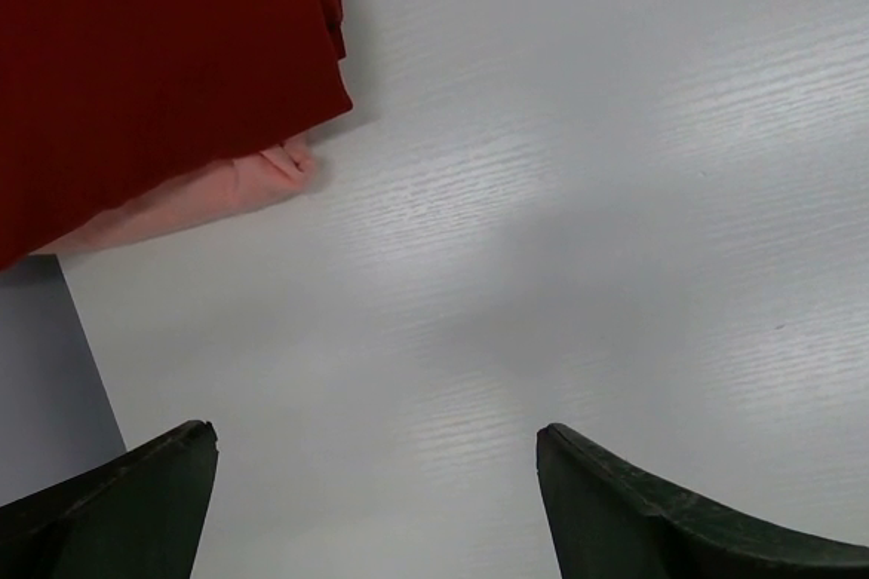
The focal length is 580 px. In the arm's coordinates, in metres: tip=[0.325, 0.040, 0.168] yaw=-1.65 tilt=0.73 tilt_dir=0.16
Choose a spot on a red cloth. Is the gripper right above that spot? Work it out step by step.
Red cloth: pixel (63, 107)
Going straight down, the gripper lands at: (451, 340)
Error right in the image ≈ -0.154 m
Error up in the image ≈ 0.105 m
Image right, in the arm's axes = (cos(yaw), sin(yaw)) = (cos(-1.65), sin(-1.65)) = (-0.079, -0.997)
Image up, in the arm's axes = (-sin(yaw), cos(yaw)) = (0.997, -0.079)
Move = error right * image right + error up * image up = -0.154 * (-0.079, -0.997) + 0.105 * (0.997, -0.079) = (0.117, 0.145) m
New position = tip + move = (0.325, 0.040) + (0.117, 0.145) = (0.442, 0.185) m
Distance to move = sqrt(0.117^2 + 0.145^2) = 0.186 m
Lined up (within 0.02 m)? 0.186 >= 0.02, so no
